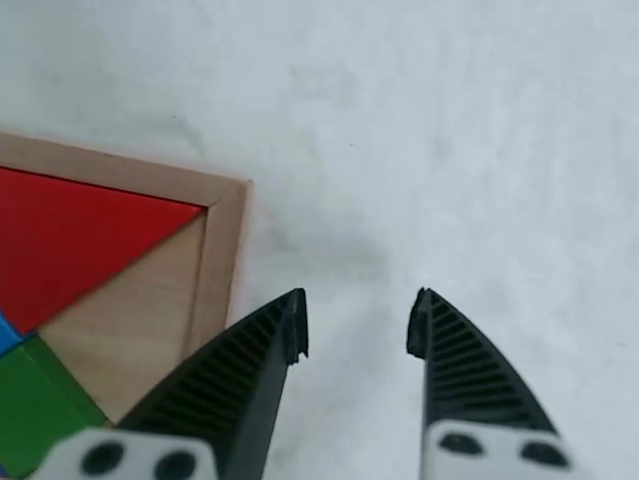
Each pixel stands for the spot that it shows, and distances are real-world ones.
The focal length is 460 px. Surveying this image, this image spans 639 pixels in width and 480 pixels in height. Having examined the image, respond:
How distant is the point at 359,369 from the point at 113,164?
0.10 m

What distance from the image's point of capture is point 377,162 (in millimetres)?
132

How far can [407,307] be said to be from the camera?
0.463 feet

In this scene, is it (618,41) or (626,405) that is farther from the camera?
(626,405)

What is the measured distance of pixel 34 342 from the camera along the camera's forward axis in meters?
0.14

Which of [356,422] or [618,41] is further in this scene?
[356,422]

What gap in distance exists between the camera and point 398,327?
143 mm

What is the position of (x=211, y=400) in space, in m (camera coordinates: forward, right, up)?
(0.089, -0.021, -0.031)

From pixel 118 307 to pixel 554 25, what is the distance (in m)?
0.15

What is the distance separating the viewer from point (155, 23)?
0.13 m

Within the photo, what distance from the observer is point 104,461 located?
0.07 m

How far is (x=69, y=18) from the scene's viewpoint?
12.8 cm

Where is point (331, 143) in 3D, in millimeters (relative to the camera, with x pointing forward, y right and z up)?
(132, 3, 28)

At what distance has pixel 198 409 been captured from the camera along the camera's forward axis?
86 mm

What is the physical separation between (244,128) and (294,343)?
0.204 ft

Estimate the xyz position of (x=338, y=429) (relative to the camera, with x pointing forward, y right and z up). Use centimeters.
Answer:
(15.2, 0.6, -6.3)

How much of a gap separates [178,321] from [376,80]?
0.09m

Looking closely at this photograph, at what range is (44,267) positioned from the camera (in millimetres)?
137

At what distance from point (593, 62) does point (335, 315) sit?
0.10 metres

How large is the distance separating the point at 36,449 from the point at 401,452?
4.63 inches
